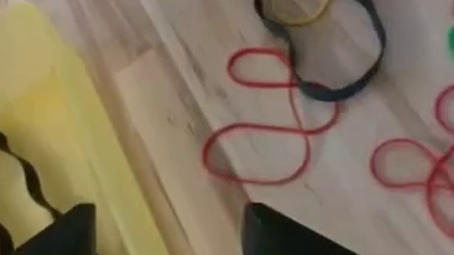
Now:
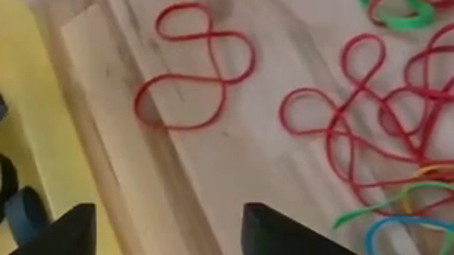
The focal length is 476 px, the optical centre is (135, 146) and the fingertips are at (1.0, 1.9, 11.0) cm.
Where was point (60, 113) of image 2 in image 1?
[119, 162]
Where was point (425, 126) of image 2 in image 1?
out of view
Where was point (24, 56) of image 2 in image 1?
[74, 102]
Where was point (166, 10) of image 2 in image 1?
[237, 55]
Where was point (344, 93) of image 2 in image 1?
[443, 143]
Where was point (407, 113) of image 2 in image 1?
out of view
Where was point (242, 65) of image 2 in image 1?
[325, 115]
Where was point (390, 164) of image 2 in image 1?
out of view
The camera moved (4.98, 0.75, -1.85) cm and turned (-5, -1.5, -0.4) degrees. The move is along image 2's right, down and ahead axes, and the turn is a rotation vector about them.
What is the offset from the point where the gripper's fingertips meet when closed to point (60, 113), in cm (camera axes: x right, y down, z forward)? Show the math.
Same point in image 1: (119, 162)
Lens distortion: small
With the camera's turn undone = (119, 162) rotated by (5, 1.5, 0.4) degrees = (132, 120)
Disparity in x = 132 - 60 = 72 px
Pixels from centre = 132 - 135 = -3 px
Depth = (focal length * move right - pixels from centre * move ahead) / disparity = (476 * 4.98 - (-3) * (-1.85)) / 72 = (2370.48 - 5.55) / 72 = 2364.93 / 72 = 32.8 cm
Right of the camera = (x - centre x) * depth / focal length = (60 - 135) * 32.8 / 476 = -5.2 cm
Down from the camera = (y - centre y) * depth / focal length = (113 - 146) * 32.8 / 476 = -2.3 cm
From the fingertips = (right, down, depth) - fingertips = (-5.2, -2.3, 32.8) - (1.0, 1.9, 11.0) = (-6.2, -4.2, 21.8) cm
Would the fingertips close on that exact spot? no
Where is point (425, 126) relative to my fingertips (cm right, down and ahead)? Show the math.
Same point in image 1: out of view, so can't triangulate
Estimated depth ~ 22.6 cm
Right of the camera = (x - centre x) * depth / focal length = (425 - 135) * 22.6 / 476 = 13.8 cm
Down from the camera = (y - centre y) * depth / focal length = (126 - 146) * 22.6 / 476 = -0.9 cm
From the fingertips = (right, down, depth) - fingertips = (13.8, -0.9, 22.6) - (1.0, 1.9, 11.0) = (12.8, -2.8, 11.6) cm
Would the fingertips close on that exact spot? no
